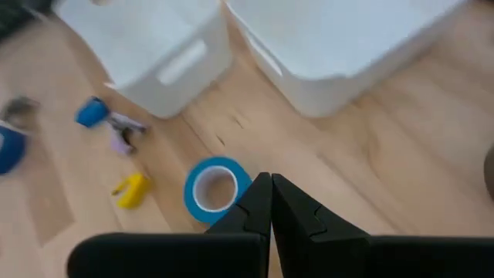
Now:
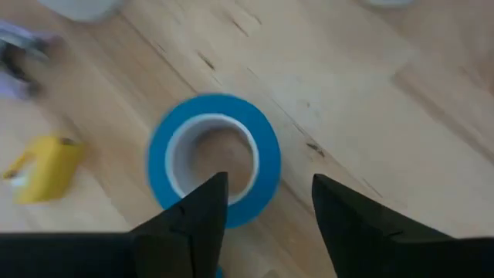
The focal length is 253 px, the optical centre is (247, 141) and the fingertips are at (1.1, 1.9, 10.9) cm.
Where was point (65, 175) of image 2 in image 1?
[140, 196]
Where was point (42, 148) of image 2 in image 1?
[134, 179]
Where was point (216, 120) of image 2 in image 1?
[220, 170]
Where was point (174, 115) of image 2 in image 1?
[199, 166]
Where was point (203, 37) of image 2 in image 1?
[221, 128]
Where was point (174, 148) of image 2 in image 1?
[198, 183]
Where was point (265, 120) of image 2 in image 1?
[243, 171]
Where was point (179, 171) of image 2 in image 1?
[199, 197]
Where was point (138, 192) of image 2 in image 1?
[176, 209]
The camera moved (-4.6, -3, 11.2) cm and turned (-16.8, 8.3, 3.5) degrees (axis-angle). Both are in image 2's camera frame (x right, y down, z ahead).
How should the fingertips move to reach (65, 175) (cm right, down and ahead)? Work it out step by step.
Same point in image 1: (140, 196)
Lens distortion: small
Without the rotation = (140, 196) rotated by (16.8, -8.3, -3.5) degrees = (98, 130)
Parallax in y = 130 − 175 = -45 px
Pixels from centre = 130 − 141 = -11 px
Depth = (focal length × move down − pixels from centre × move ahead) / parallax = (253 × (-3) − (-11) × 11.2) / (-45) = (-759 − (-123.2)) / (-45) = -635.8 / (-45) = 14.1 cm
Right of the camera ≈ -10.3 cm
Down from the camera ≈ 1.9 cm
Offset = (right, down, depth) − fingertips = (-10.3, 1.9, 14.1) − (1.1, 1.9, 10.9) = (-11.4, 0.0, 3.2) cm
If I closed now, would that point be between the fingertips? no
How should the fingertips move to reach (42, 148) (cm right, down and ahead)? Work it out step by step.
Same point in image 1: (134, 179)
Lens distortion: small
Without the rotation = (134, 179) rotated by (16.8, -8.3, -3.5) degrees = (88, 113)
Parallax in x = 88 − 42 = 46 px
Pixels from centre = 88 − 247 = -159 px
Depth = (focal length × move right − pixels from centre × move ahead) / parallax = (253 × (-4.6) − (-159) × 11.2) / 46 = (-1163.8 − (-1780.8)) / 46 = 617 / 46 = 13.4 cm
Right of the camera ≈ -11.0 cm
Down from the camera ≈ 0.4 cm
Offset = (right, down, depth) − fingertips = (-11.0, 0.4, 13.4) − (1.1, 1.9, 10.9) = (-12.1, -1.5, 2.5) cm
If I closed now, would that point be between the fingertips? no
